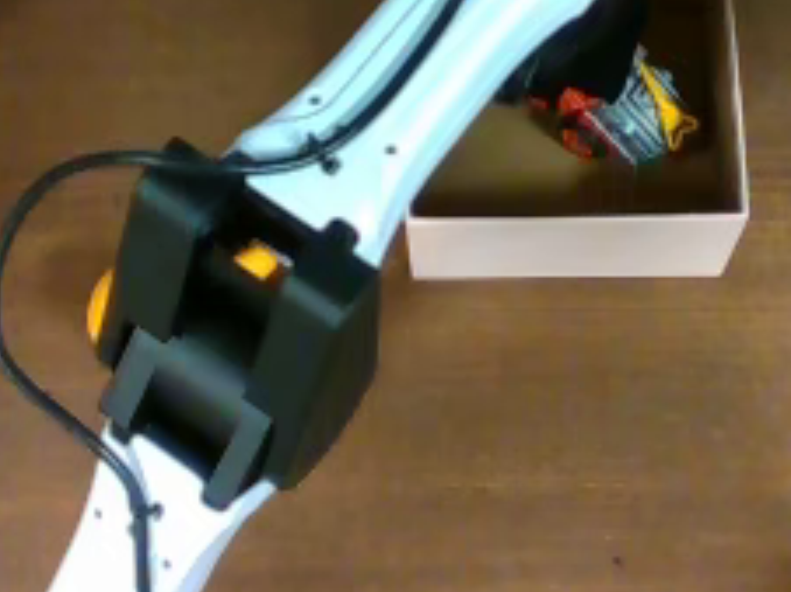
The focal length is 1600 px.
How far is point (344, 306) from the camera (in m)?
0.536
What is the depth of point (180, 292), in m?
0.568
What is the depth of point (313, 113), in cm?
57.4
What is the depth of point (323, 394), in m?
0.557
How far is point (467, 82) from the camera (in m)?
0.588
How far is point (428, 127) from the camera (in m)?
0.577
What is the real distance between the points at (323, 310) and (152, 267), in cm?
7.2
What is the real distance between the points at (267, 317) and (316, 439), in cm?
4.9
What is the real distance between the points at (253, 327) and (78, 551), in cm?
12.5
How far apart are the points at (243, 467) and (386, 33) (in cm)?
16.8
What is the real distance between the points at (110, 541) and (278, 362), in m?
0.125
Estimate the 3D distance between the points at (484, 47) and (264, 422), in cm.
15.9
